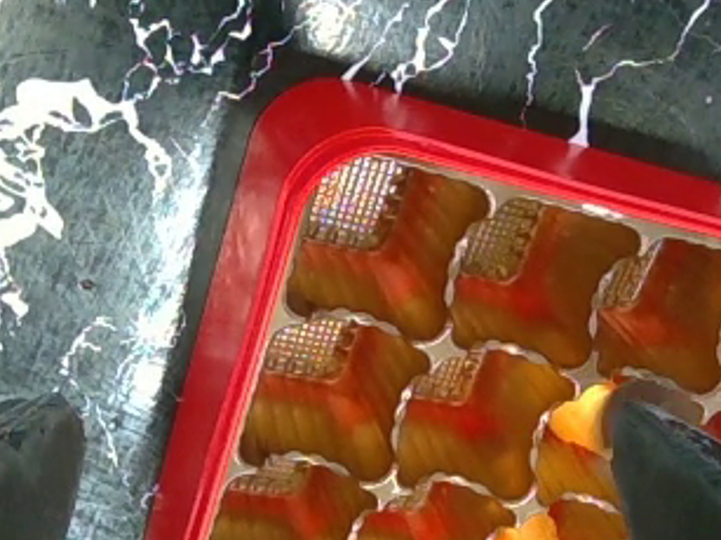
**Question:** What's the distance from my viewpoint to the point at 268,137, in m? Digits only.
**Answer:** 0.23

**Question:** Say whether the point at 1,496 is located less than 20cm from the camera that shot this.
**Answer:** yep

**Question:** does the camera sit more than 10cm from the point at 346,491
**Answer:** yep

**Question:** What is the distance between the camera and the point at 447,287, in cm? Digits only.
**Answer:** 23

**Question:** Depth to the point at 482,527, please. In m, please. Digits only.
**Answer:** 0.28

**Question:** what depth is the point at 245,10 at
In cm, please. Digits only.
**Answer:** 23

